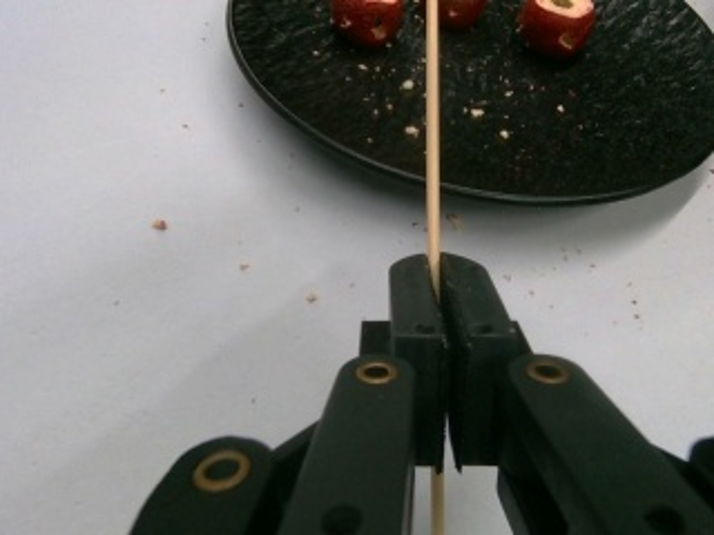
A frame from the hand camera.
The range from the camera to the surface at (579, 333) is 146 millimetres.
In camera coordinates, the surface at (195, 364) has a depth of 136 millimetres.
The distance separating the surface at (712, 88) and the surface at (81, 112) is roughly 248 millimetres.
